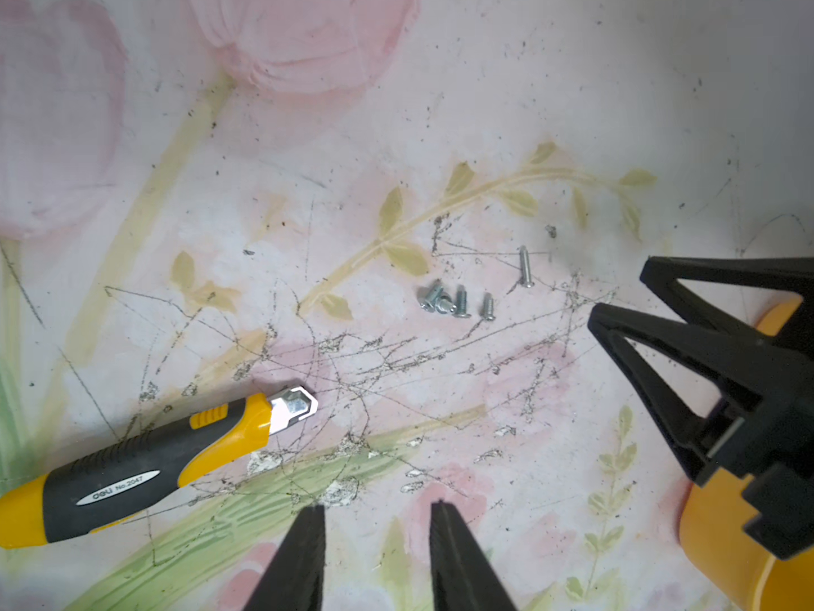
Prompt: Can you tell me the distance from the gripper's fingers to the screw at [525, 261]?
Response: 7.6 inches

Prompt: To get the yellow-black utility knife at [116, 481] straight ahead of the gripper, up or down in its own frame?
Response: down

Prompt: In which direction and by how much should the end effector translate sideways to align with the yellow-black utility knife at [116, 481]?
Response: left: 5.1 inches

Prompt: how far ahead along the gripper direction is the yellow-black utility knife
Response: 2.7 inches

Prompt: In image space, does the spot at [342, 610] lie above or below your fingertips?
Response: below

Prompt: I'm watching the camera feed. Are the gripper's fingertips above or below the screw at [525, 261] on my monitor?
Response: below

